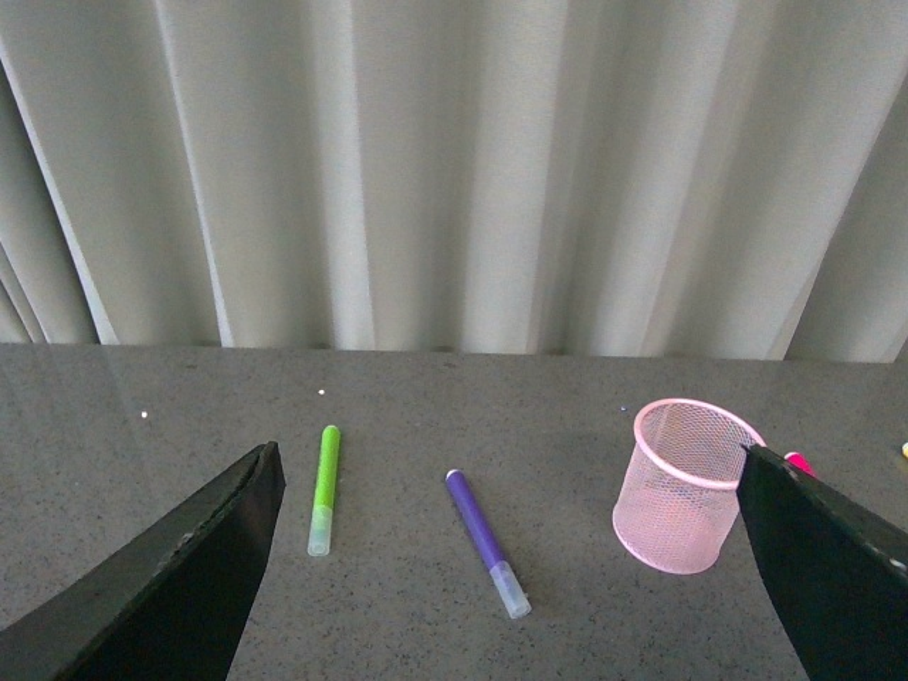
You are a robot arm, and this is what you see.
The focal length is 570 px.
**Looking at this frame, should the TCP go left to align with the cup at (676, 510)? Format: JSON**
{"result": false}

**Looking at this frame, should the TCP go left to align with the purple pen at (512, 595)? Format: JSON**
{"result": false}

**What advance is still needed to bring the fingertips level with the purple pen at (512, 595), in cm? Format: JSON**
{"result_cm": 16.6}

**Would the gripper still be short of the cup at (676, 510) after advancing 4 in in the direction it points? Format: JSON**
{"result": true}

